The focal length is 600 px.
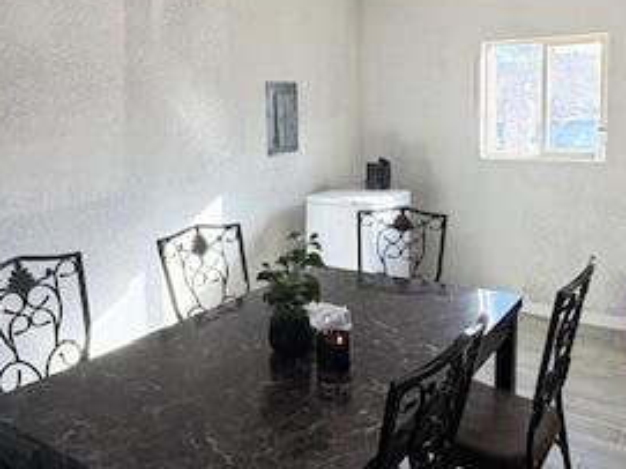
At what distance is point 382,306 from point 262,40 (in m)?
2.31

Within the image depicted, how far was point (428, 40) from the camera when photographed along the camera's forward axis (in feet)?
14.7

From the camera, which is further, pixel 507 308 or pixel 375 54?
pixel 375 54

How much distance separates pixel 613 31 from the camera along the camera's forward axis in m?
3.75

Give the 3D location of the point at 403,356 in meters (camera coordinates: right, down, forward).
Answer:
(0.28, 0.36, 1.92)

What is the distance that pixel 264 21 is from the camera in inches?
154

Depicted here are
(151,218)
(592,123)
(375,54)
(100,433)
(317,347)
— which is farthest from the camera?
(375,54)

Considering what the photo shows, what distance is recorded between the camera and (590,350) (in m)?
3.81

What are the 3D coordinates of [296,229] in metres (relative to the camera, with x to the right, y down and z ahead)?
(-0.12, -0.07, 4.39)

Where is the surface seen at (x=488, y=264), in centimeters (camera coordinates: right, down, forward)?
(130, 18, 453)

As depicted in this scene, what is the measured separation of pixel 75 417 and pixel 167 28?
7.72 ft

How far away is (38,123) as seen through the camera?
2747 mm

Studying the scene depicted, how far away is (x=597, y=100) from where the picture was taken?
13.0ft

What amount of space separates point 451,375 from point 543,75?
328cm

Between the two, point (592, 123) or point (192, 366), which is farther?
point (592, 123)

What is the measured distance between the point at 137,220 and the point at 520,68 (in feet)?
9.36

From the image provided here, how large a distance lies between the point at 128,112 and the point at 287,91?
54.2 inches

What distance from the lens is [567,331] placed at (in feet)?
6.64

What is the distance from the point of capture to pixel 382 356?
192 centimetres

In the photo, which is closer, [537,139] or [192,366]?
[192,366]

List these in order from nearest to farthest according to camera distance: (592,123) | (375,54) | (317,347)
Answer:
(317,347) → (592,123) → (375,54)

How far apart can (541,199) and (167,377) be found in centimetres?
324

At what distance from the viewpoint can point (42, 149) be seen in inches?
110
